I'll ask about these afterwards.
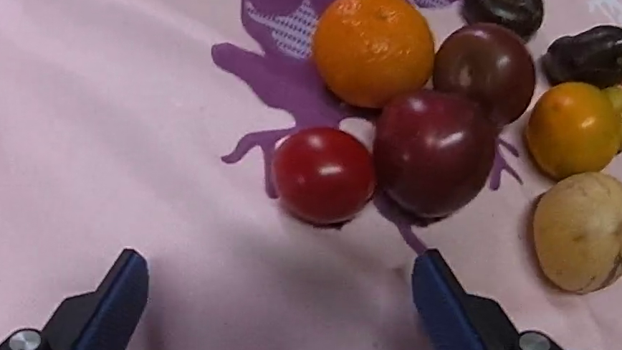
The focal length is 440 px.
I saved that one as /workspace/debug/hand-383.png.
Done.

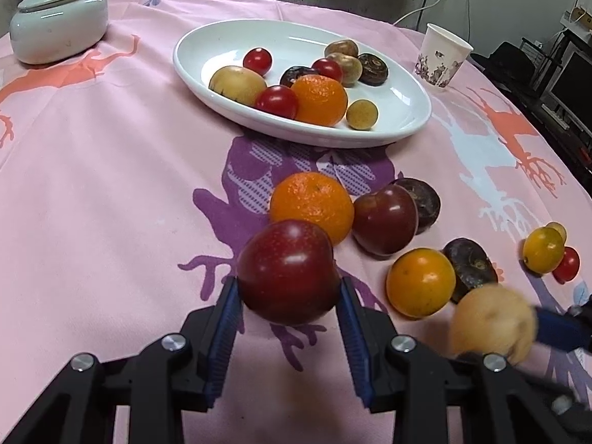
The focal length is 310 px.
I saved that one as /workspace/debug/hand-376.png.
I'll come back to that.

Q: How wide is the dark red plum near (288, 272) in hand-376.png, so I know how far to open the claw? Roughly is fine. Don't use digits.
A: Thirty-six millimetres
